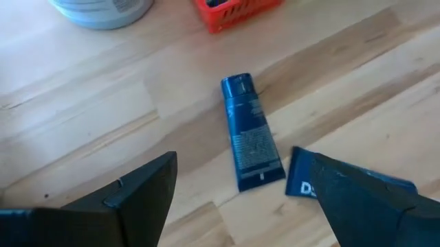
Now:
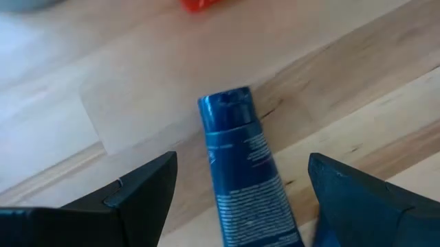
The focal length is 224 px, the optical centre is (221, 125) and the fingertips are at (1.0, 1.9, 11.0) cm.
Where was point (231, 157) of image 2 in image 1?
[241, 111]
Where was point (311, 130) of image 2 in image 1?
[286, 103]
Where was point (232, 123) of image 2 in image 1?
[241, 91]
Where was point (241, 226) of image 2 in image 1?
[247, 155]
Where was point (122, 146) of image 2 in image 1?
[170, 112]
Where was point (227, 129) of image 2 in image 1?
[238, 95]
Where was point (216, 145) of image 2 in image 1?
[232, 105]
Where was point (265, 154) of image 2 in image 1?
[260, 110]
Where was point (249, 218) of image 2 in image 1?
[251, 149]
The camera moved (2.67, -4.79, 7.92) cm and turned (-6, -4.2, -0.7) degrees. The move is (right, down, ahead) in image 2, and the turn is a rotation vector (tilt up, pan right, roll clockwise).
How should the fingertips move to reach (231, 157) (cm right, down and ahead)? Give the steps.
Match in image 1: (241, 111)
Lens distortion: small
Corrected for the turn = (241, 111) rotated by (6, 4.2, 0.7) degrees = (258, 87)
Disparity in y = 87 - 157 = -70 px
Pixels from centre = 87 - 125 = -38 px
Depth = (focal length · move down - pixels from centre · move ahead) / disparity = (224 · (-4.79) - (-38) · 7.92) / (-70) = (-1072.96 - (-300.96)) / (-70) = -772 / (-70) = 11.0 cm
Right of the camera = (x - centre x) · depth / focal length = (231 - 221) · 11.0 / 224 = 0.5 cm
Down from the camera = (y - centre y) · depth / focal length = (157 - 125) · 11.0 / 224 = 1.6 cm
Offset = (right, down, depth) - fingertips = (0.5, 1.6, 11.0) - (1.0, 1.9, 11.0) = (-0.5, -0.3, 0.0) cm
Would closing now pinch that exact spot? yes
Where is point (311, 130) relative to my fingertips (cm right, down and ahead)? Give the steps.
Match in image 1: (286, 103)
Lens distortion: small
Corrected for the turn = (286, 103) rotated by (6, 4.2, 0.7) degrees = (306, 79)
Disparity in y = 79 - 130 = -51 px
Pixels from centre = 79 - 125 = -46 px
Depth = (focal length · move down - pixels from centre · move ahead) / disparity = (224 · (-4.79) - (-46) · 7.92) / (-51) = (-1072.96 - (-364.32)) / (-51) = -708.64 / (-51) = 13.9 cm
Right of the camera = (x - centre x) · depth / focal length = (311 - 221) · 13.9 / 224 = 5.6 cm
Down from the camera = (y - centre y) · depth / focal length = (130 - 125) · 13.9 / 224 = 0.3 cm
Offset = (right, down, depth) - fingertips = (5.6, 0.3, 13.9) - (1.0, 1.9, 11.0) = (4.6, -1.6, 2.9) cm
Would closing now pinch that exact spot? no
